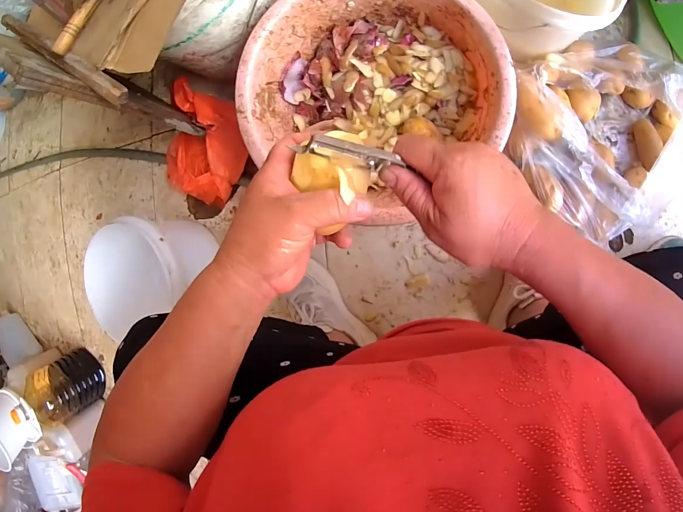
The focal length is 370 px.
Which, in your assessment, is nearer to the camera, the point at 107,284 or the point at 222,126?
the point at 107,284

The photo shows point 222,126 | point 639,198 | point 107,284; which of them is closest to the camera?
point 639,198

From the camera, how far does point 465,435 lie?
16.4 centimetres

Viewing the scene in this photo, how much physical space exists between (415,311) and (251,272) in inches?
19.41

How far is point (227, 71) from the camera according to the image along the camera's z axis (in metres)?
0.606

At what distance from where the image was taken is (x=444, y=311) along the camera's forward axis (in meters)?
0.663

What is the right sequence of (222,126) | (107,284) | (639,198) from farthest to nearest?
(222,126)
(107,284)
(639,198)

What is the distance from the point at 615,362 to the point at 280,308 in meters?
0.619

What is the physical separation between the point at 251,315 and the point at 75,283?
0.917 m

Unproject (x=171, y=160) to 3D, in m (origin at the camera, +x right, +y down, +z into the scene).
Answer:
(-0.353, -0.200, 0.683)

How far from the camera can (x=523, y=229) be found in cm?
21.7

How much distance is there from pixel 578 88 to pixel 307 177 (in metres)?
0.549

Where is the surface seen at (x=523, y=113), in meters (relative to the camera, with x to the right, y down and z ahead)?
(0.294, -0.234, 0.507)

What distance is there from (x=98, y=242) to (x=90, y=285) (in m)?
0.089

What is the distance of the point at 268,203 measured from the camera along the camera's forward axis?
0.755ft

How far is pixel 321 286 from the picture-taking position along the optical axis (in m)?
0.647

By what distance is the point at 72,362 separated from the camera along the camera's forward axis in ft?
2.616

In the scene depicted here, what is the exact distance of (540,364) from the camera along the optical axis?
0.184m

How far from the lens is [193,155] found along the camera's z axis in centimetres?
68.5

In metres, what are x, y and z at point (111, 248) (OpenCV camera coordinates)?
(-0.402, -0.016, 0.546)

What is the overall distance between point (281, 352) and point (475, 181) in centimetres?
32.7
